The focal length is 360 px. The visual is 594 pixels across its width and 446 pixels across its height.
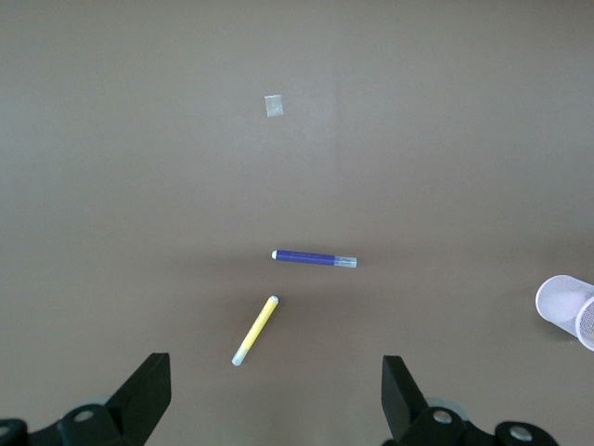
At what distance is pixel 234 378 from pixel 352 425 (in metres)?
0.218

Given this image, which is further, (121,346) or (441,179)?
(121,346)

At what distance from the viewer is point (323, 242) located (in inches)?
22.19

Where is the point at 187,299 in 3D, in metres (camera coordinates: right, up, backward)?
(-0.181, -0.116, -0.576)

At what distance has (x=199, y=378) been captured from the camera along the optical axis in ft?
1.961

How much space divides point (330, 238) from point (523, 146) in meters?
0.325

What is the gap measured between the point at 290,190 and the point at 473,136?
0.288 m

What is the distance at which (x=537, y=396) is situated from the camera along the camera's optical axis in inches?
23.95

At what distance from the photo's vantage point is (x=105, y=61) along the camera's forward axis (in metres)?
0.518

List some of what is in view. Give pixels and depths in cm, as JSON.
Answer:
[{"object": "yellow pen", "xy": [255, 329], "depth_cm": 57.4}]

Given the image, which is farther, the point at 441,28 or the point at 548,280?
the point at 548,280

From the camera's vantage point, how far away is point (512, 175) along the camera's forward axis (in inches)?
21.62

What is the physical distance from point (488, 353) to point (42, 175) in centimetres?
76.6

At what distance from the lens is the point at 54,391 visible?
59.9cm

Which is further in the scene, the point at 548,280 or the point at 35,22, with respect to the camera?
the point at 548,280

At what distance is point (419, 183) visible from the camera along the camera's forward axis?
0.550 metres

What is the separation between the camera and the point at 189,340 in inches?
23.11

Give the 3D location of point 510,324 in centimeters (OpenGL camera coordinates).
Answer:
(34.8, -16.1, -58.8)
